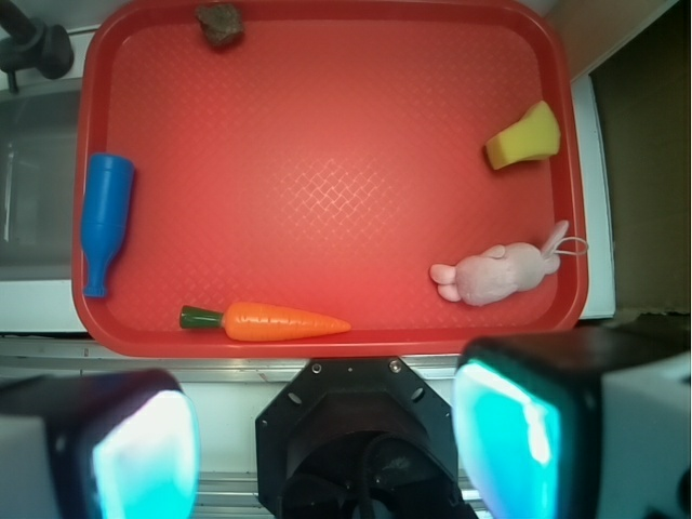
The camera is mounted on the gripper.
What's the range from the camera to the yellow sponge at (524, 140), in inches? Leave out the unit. 10.6
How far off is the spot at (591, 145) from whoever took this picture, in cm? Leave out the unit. 29.9
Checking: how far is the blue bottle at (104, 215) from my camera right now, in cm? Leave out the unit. 25.8
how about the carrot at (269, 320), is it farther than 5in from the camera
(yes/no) yes
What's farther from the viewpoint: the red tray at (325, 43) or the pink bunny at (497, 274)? red tray
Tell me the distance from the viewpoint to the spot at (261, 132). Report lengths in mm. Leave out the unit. 289
